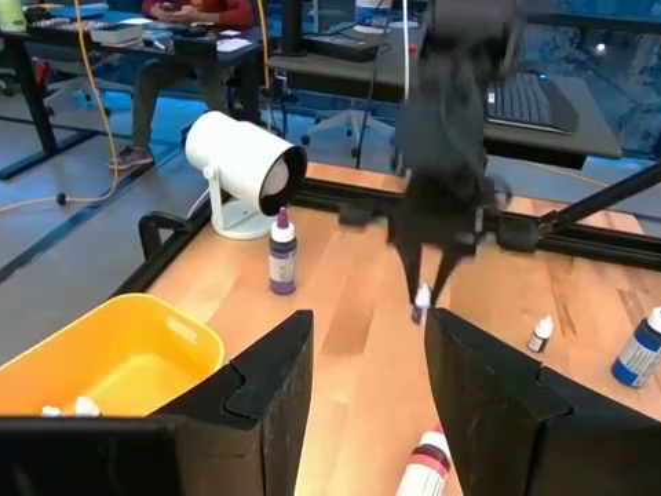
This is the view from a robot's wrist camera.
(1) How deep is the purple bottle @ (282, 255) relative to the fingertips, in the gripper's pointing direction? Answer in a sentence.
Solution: Only counting the approach direction, the purple bottle @ (282, 255) is forward of the fingertip plane by 42.1 centimeters.
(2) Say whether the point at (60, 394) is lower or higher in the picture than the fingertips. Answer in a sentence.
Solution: In the picture, the point at (60, 394) appears lower than the fingertips.
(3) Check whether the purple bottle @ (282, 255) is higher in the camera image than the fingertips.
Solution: Yes.
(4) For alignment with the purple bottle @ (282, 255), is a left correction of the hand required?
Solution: Yes.
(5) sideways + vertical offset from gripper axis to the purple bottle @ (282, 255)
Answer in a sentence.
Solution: The sideways and vertical offset from the gripper's axis to the purple bottle @ (282, 255) is 7.3 centimeters to the left and 13.6 centimeters down.
